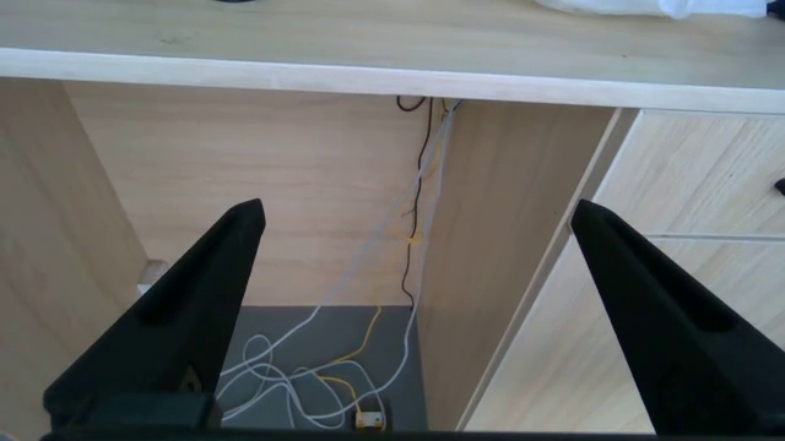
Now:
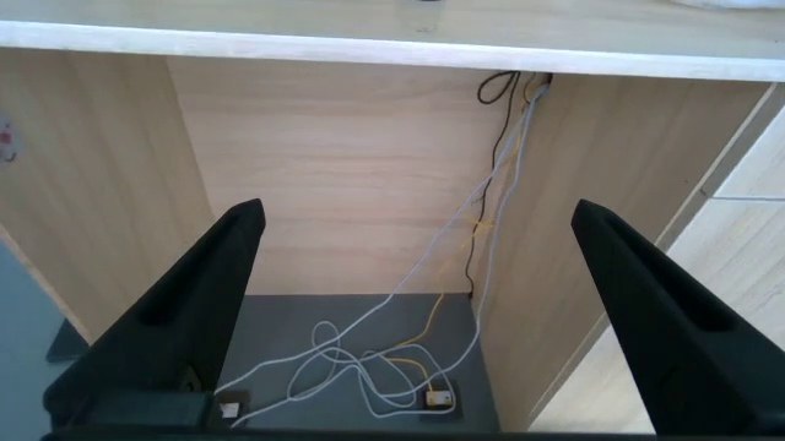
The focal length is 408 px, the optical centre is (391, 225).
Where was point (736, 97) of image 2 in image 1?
[591, 119]
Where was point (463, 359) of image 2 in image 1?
[396, 377]
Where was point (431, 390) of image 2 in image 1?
[359, 411]
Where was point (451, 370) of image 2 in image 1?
[384, 389]
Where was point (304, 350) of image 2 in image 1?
[233, 366]
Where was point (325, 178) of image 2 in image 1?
[242, 187]
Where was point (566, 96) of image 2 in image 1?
[476, 108]
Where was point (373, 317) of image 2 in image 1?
[309, 331]
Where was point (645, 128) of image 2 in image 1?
[528, 147]
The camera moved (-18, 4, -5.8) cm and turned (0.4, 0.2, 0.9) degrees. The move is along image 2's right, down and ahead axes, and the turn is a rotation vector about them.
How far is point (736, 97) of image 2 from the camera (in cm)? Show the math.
Same point in image 1: (591, 119)
Lens distortion: small
With the camera's turn undone = (591, 119) rotated by (-0.4, -0.2, -0.9) degrees = (587, 119)
Shift in x = 587 − 736 = -149 px
Pixels from centre = 587 − 391 = 196 px
Depth = (focal length × move right − pixels from centre × move ahead) ÷ shift = (408 × (-18) − 196 × (-5.8)) ÷ (-149) = (-7344 − (-1136.8)) ÷ (-149) = -6207.2 ÷ (-149) = 41.7 cm
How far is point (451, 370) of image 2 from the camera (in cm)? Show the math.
Same point in image 1: (384, 389)
Lens distortion: small
With the camera's turn undone = (384, 389) rotated by (-0.4, -0.2, -0.9) degrees = (385, 392)
Shift in x = 385 − 451 = -66 px
Pixels from centre = 385 − 391 = -6 px
Depth = (focal length × move right − pixels from centre × move ahead) ÷ shift = (408 × (-18) − (-6) × (-5.8)) ÷ (-66) = (-7344 − 34.8) ÷ (-66) = -7378.8 ÷ (-66) = 111.8 cm
